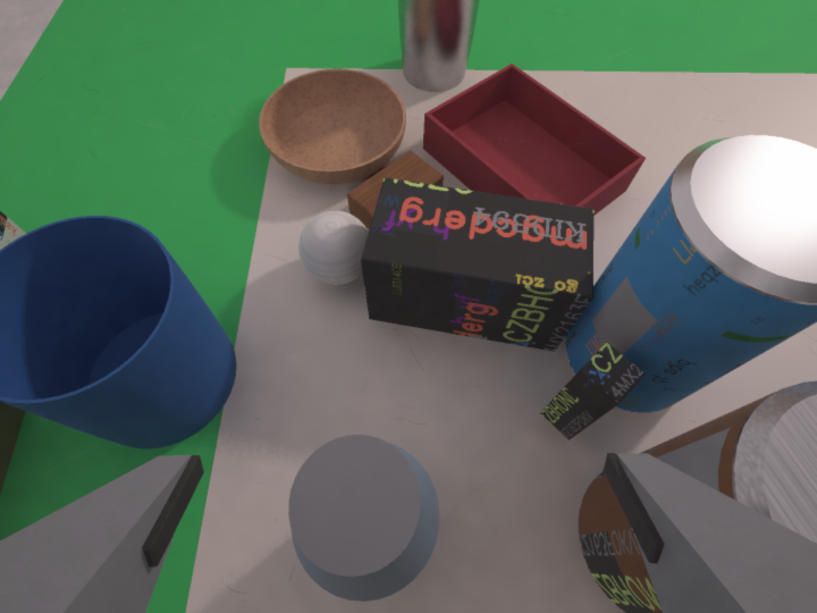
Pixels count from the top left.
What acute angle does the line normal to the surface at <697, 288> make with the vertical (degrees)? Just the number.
90
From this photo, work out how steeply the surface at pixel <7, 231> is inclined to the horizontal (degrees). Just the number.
90
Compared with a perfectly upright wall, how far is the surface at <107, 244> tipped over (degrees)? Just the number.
0
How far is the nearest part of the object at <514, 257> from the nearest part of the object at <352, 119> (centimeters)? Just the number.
4.5
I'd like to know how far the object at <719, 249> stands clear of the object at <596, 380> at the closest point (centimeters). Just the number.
0.8
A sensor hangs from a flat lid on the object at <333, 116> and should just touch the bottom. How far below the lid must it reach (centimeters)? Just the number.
2.0
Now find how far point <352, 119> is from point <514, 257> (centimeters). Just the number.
18.3
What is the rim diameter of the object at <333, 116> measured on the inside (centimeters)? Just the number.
8.9
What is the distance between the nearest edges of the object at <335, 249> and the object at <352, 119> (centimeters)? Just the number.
3.3
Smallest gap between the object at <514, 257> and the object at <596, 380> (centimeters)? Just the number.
2.1
